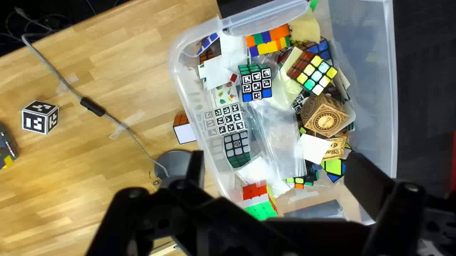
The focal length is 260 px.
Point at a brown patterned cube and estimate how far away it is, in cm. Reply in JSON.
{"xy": [326, 117], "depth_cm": 48.6}
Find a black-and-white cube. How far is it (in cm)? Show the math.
Position in the image: (40, 117)
Edges: (35, 132), (43, 101)
Span in the image = √((43 − 35)² + (132 − 101)²) = 32 px
Real span ≈ 7.7 cm
Depth = focal length × real span ÷ span in the image = 260 × 7.7 ÷ 32 = 62.6 cm
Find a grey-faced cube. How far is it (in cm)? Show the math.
Position in the image: (236, 144)
Edges: (235, 133), (239, 167)
Span in the image = √((239 − 235)² + (167 − 133)²) = 34 px
Real span ≈ 7.1 cm
Depth = focal length × real span ÷ span in the image = 260 × 7.1 ÷ 34 = 54.3 cm
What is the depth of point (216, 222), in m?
0.086
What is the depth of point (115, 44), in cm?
59.4
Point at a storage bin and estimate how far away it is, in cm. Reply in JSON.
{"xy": [370, 106], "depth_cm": 44.6}
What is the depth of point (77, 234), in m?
0.889
